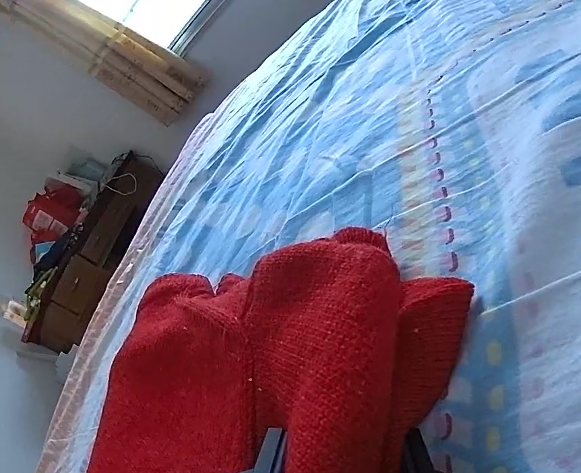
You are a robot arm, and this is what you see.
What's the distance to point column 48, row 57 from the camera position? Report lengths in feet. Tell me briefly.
The depth of point column 48, row 57 is 6.4 ft.
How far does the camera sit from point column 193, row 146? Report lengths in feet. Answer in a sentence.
Point column 193, row 146 lies at roughly 3.5 ft from the camera.
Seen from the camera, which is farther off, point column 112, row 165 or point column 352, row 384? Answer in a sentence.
Given point column 112, row 165 and point column 352, row 384, the farther one from the lens is point column 112, row 165.
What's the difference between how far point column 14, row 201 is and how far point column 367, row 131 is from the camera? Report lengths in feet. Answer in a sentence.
The depth gap between point column 367, row 131 and the farther point column 14, row 201 is 6.6 ft.
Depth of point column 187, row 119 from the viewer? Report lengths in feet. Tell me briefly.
Point column 187, row 119 sits 7.1 ft from the camera.
